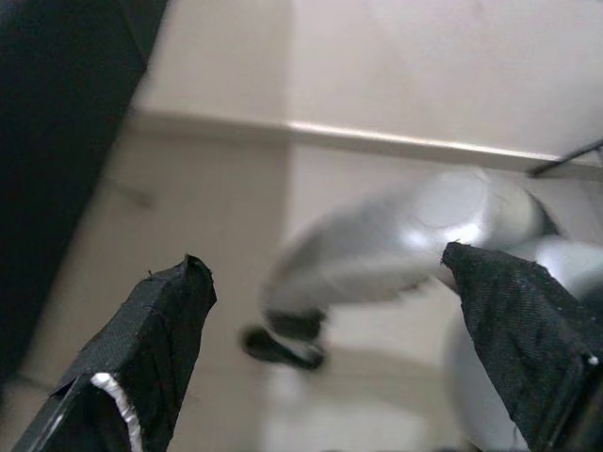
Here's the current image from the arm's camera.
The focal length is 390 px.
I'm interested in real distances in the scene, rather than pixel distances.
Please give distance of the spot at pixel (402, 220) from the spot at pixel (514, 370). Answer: 0.235 m
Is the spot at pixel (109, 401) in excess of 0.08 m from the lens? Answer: no
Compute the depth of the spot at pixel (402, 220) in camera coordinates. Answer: 0.307 m
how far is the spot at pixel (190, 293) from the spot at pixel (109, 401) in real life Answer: 0.031 m
